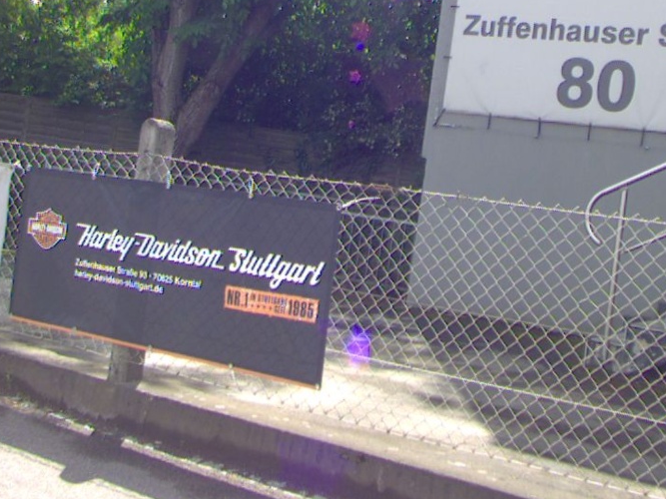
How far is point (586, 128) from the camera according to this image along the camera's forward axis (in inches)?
358

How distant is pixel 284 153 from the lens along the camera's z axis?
17.3 metres

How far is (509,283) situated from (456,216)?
842mm

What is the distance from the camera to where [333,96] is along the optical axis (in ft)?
55.0

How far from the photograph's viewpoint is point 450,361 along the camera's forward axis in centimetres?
726

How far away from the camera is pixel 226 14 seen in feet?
53.1

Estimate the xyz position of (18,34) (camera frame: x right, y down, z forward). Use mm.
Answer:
(-6918, -4559, 21463)

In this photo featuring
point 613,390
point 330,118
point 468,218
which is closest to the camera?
point 613,390

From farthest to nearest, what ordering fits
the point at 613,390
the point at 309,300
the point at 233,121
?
the point at 233,121, the point at 613,390, the point at 309,300

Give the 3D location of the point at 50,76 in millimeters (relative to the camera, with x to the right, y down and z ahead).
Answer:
(-5173, -3054, 17893)

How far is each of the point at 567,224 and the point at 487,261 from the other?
0.86 m

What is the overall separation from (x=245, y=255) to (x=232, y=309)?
0.80 feet

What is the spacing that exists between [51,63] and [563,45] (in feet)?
36.3

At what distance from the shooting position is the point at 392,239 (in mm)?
15778

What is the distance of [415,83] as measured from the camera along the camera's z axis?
18.1 meters

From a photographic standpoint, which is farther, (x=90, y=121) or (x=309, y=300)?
(x=90, y=121)

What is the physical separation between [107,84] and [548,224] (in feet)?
35.2

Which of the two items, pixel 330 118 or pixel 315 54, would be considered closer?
pixel 330 118

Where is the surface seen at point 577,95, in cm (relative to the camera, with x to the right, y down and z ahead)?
(228, -138, 909)

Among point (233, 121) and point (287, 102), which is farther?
point (287, 102)

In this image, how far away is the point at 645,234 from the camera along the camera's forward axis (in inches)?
346

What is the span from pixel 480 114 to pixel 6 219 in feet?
17.7

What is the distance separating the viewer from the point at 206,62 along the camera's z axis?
19.1 m
